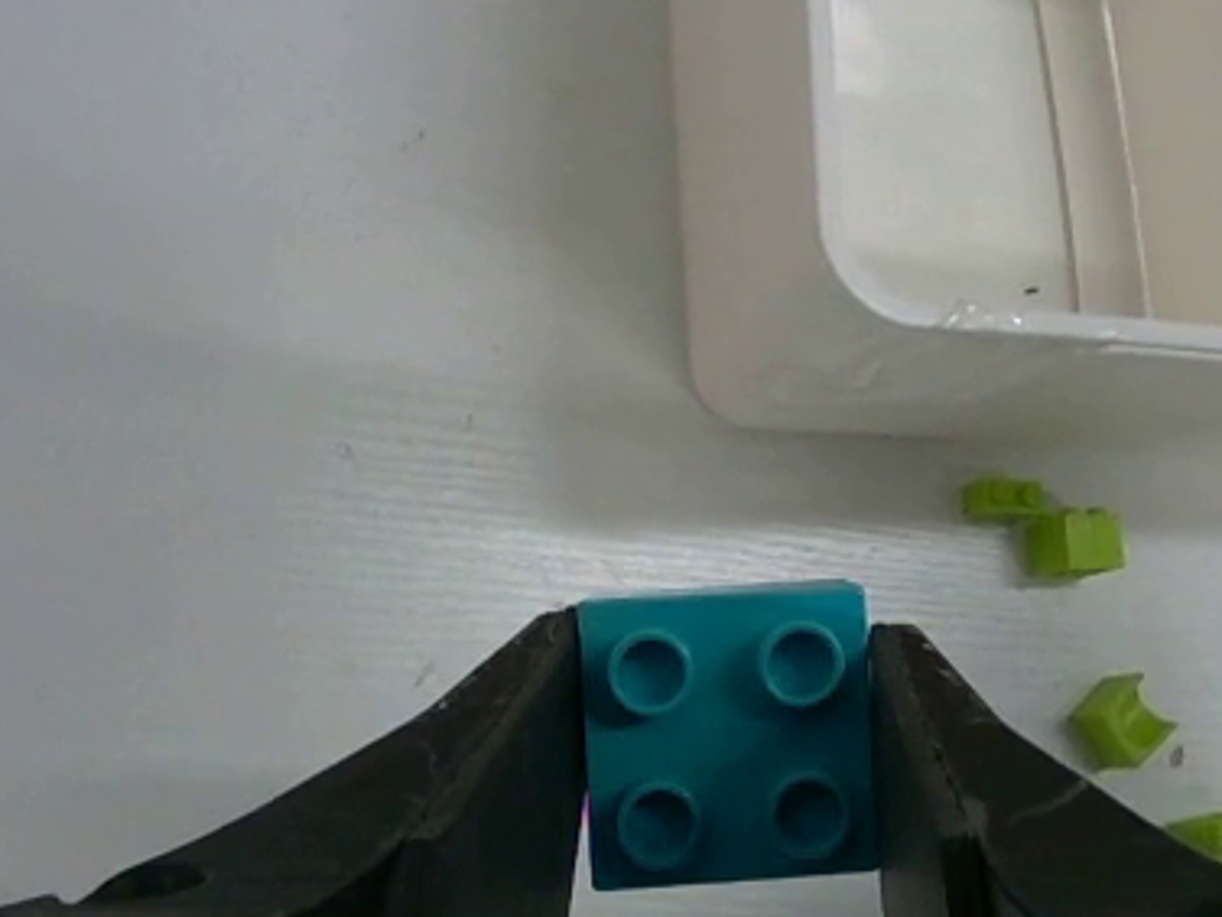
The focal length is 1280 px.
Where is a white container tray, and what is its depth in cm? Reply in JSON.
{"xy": [1122, 86], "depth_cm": 33.4}
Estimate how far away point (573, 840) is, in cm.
12.9
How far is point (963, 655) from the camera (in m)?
0.290
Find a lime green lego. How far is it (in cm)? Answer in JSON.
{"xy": [1113, 720], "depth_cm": 28.9}
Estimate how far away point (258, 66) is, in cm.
24.9
